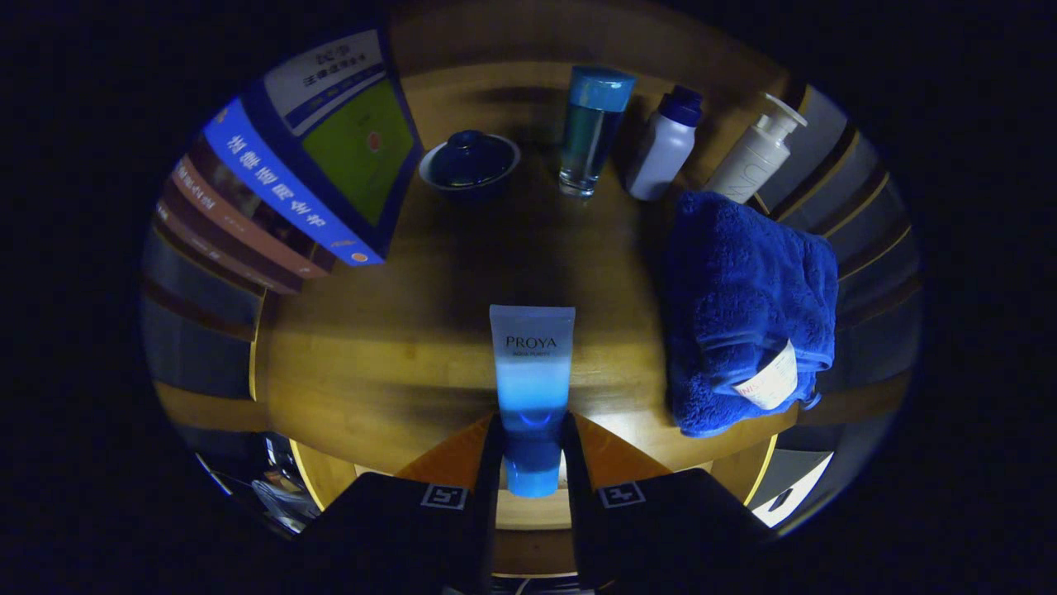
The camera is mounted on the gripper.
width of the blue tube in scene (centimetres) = 3.4
